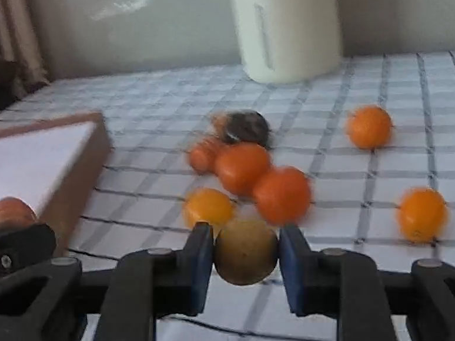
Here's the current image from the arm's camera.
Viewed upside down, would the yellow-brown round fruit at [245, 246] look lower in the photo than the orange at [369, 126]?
No
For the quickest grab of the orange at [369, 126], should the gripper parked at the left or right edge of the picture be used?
Right
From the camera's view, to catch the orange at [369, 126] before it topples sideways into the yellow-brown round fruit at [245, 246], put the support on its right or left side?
Left
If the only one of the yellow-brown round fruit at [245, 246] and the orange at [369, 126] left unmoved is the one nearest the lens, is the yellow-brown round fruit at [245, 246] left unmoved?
Yes
